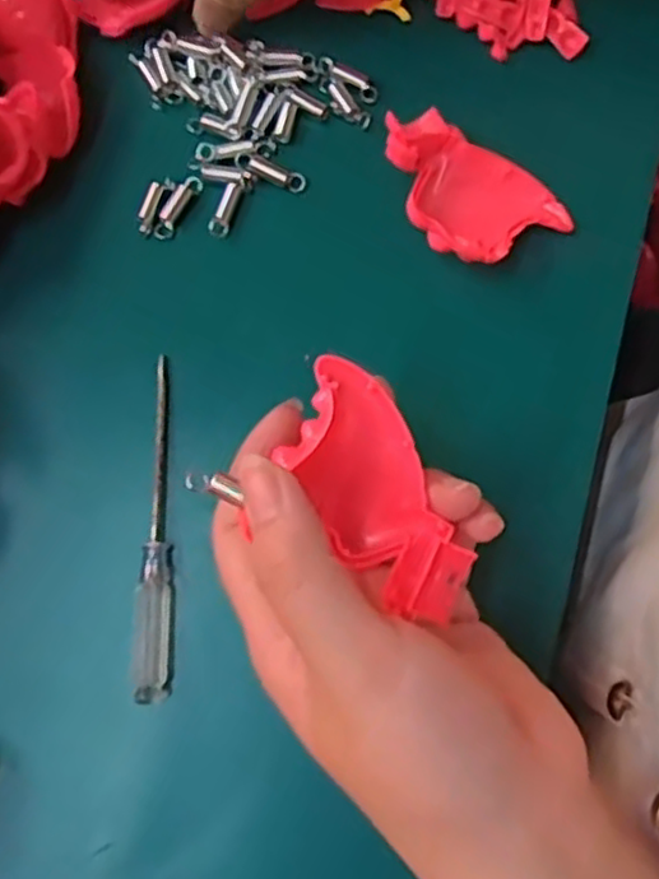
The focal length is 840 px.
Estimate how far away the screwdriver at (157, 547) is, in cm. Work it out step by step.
Edge pixels: (163, 355), (150, 704)
Real span across the line of sight ~ 12.4 cm
Span in pixels = sqrt((163 - 150)**2 + (704 - 355)**2) = 349 px
Distance = focal length * real span / span in pixels = 840 * 12.4 / 349 = 29.8 cm
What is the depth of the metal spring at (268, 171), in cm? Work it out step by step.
Edge pixels: (239, 157), (305, 189)
Real span across the line of sight ~ 2.9 cm
Span in pixels = sqrt((305 - 239)**2 + (189 - 157)**2) = 73 px
Distance = focal length * real span / span in pixels = 840 * 2.9 / 73 = 33.4 cm
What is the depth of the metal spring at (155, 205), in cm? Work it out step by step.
Edge pixels: (165, 180), (141, 234)
Real span across the line of sight ~ 2.3 cm
Span in pixels = sqrt((165 - 141)**2 + (234 - 180)**2) = 59 px
Distance = focal length * real span / span in pixels = 840 * 2.3 / 59 = 32.7 cm
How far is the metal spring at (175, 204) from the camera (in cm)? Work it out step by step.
Edge pixels: (196, 176), (157, 238)
Real span across the line of sight ~ 2.9 cm
Span in pixels = sqrt((196 - 157)**2 + (238 - 176)**2) = 73 px
Distance = focal length * real span / span in pixels = 840 * 2.9 / 73 = 33.4 cm
